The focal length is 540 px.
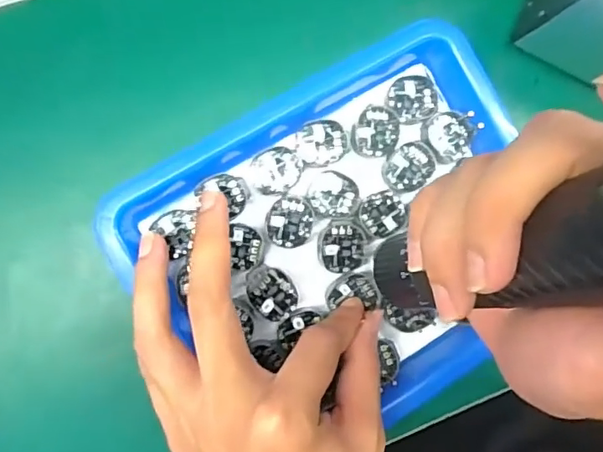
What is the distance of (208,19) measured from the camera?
1.086 feet

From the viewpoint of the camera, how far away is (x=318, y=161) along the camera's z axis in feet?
0.949

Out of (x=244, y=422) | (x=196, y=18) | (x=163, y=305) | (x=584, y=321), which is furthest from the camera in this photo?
(x=196, y=18)

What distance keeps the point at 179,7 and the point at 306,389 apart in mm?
235

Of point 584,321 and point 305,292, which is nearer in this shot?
point 584,321

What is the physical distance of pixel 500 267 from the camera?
5.97 inches

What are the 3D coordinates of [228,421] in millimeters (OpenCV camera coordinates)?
(-30, 80, 220)

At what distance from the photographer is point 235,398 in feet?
0.709

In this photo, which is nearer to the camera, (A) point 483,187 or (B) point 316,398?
(A) point 483,187

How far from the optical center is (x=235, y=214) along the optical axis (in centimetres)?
28.0

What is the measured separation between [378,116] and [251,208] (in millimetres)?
86

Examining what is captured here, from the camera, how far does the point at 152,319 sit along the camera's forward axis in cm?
23.6

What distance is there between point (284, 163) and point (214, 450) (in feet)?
0.471

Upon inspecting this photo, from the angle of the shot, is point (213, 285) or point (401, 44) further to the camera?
point (401, 44)

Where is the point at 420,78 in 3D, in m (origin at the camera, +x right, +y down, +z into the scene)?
(0.065, -0.082, 0.297)

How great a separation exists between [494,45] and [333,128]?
0.413 ft

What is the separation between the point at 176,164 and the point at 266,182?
0.047m

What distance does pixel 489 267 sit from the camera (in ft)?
0.499

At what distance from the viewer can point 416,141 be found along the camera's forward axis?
29.6 cm

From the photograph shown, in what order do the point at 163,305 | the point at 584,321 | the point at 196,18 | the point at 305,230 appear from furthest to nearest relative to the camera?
1. the point at 196,18
2. the point at 305,230
3. the point at 163,305
4. the point at 584,321

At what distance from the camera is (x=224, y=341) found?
0.223 m

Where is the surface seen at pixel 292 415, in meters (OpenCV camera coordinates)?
(-0.003, 0.073, 0.207)

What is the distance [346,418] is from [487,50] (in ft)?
0.776
